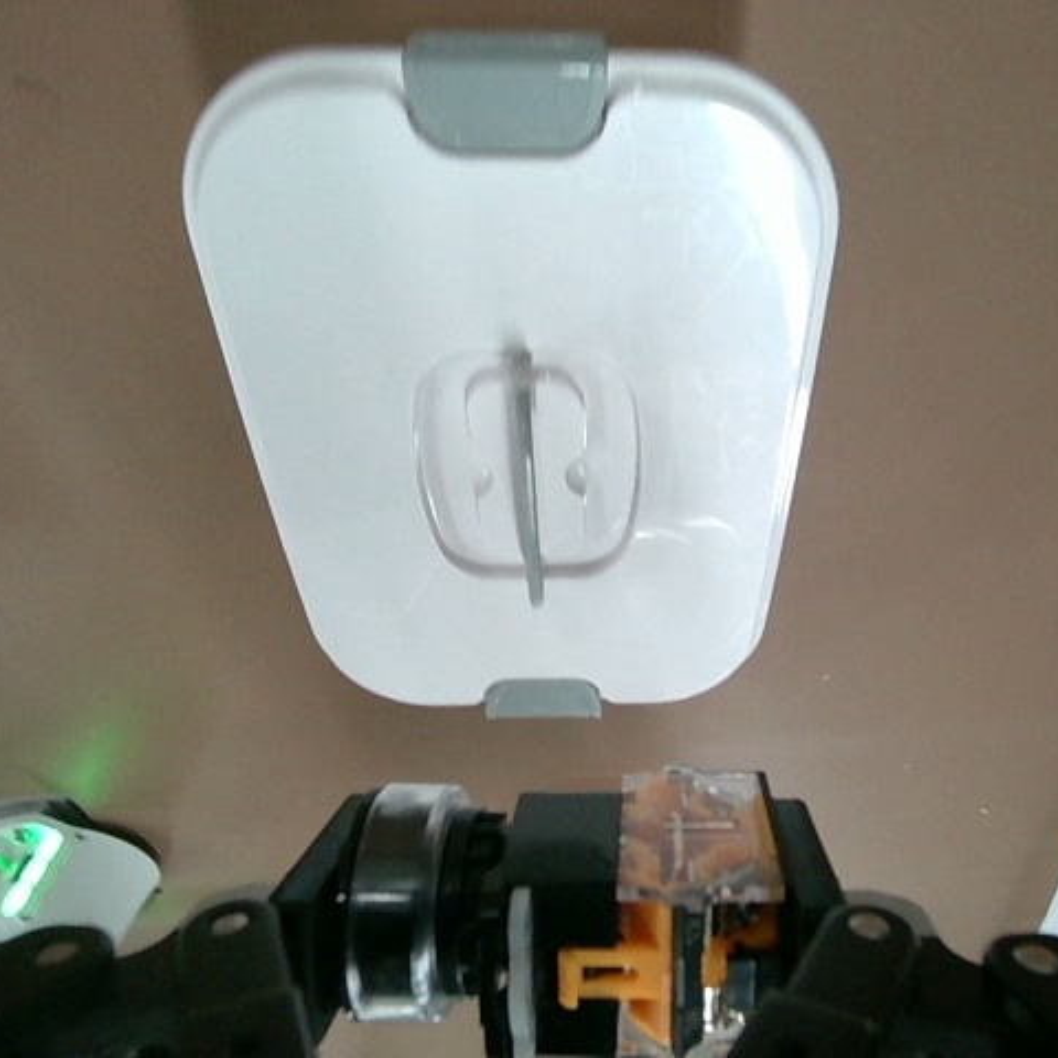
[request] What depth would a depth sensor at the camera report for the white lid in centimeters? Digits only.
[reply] 31.8
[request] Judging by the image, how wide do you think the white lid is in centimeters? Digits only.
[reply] 23.5
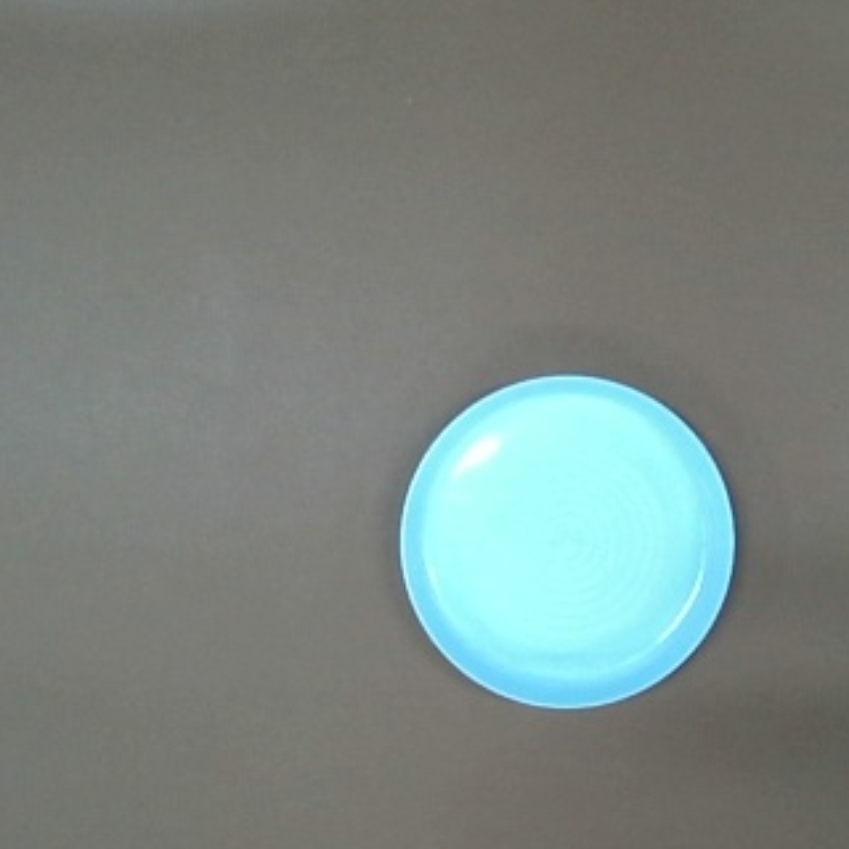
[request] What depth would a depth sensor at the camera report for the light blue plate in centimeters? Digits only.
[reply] 58.5
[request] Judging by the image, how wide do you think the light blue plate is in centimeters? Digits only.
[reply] 18.6
